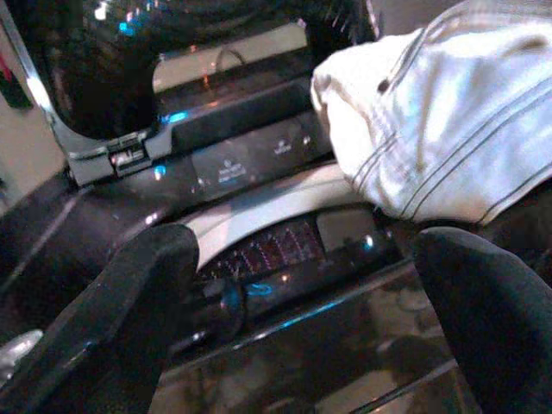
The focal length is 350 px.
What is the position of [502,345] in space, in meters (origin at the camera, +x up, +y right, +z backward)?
(-0.027, 0.044, -0.068)

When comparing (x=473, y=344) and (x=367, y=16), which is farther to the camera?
(x=367, y=16)

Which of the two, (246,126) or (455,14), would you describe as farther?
(246,126)

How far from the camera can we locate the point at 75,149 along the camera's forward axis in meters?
0.445

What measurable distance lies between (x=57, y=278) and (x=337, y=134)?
0.253 meters

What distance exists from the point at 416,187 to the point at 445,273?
10.3 cm

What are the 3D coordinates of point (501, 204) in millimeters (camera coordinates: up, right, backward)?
(1, 98, -153)

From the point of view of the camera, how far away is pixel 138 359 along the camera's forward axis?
0.067 m

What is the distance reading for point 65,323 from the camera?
0.061 metres

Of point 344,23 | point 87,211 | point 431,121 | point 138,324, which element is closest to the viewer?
point 138,324

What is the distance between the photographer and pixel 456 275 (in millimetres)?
84

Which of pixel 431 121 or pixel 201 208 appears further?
pixel 201 208

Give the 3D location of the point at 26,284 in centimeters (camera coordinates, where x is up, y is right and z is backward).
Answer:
(-5.7, -18.6, -25.7)

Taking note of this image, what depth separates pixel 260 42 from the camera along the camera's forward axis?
1.658 feet

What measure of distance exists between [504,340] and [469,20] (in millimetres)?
172

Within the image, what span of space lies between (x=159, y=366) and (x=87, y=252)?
12.63 inches

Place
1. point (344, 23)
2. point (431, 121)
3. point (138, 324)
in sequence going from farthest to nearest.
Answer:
point (344, 23)
point (431, 121)
point (138, 324)

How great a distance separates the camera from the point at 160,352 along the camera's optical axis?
0.076 meters

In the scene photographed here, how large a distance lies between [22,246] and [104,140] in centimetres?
20.6

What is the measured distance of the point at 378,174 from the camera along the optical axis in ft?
0.679

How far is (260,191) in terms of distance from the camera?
0.528 m

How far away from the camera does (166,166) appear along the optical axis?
19.60 inches

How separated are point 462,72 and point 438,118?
2.3 centimetres
